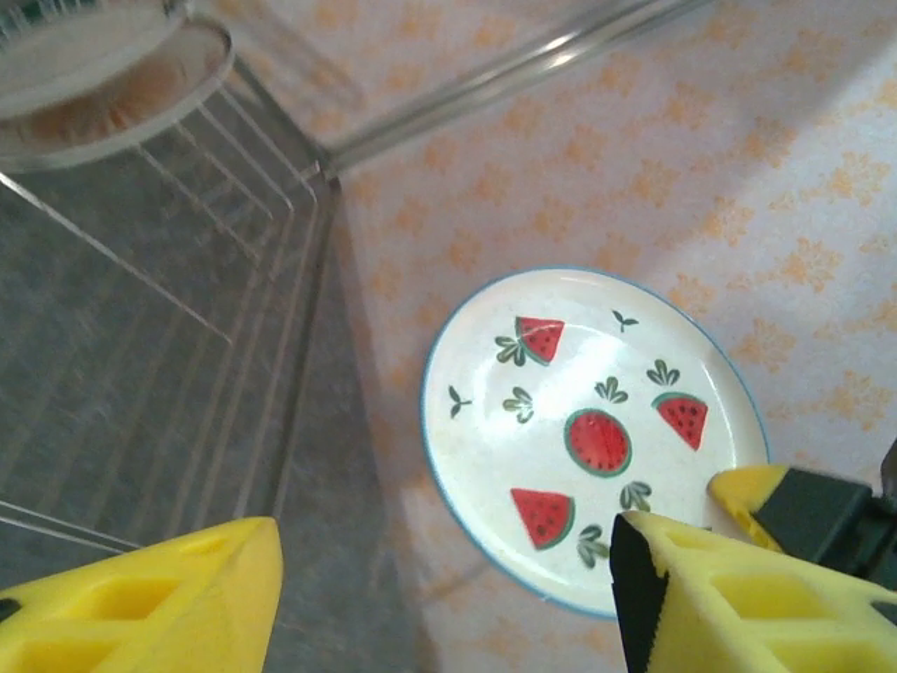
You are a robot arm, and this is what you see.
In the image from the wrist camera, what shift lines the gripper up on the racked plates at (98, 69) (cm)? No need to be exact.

19 cm left; 7 cm up

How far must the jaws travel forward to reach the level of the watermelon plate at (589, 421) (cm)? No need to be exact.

approximately 20 cm

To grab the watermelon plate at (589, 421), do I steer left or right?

right

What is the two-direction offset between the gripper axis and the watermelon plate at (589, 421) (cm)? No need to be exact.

8 cm right; 11 cm down

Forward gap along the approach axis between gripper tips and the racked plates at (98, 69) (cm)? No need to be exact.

approximately 26 cm

